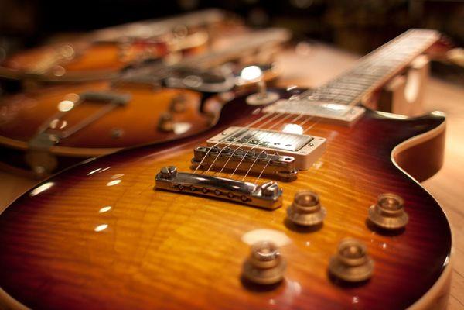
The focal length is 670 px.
What distance is the guitar neck @ [376, 68] from the camera at? Roughly is fine.
About 78 centimetres
Is the surface at [159, 160] set back farther from the camera than the tone knob @ [351, 262]? (yes/no)
Yes
Pick the farther one: the volume knob @ [264, 264] or the surface at [179, 194].
The surface at [179, 194]
